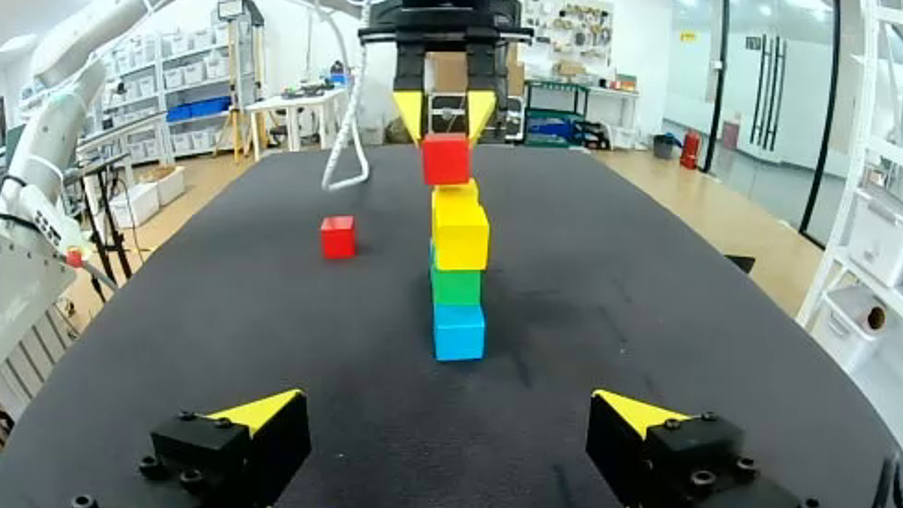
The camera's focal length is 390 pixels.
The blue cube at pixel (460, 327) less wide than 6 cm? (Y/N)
Y
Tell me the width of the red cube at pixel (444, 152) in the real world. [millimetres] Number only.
30
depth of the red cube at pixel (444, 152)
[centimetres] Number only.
24.9
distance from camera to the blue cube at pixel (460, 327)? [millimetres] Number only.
237
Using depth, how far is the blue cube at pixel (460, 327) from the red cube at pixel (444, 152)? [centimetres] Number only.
11.3
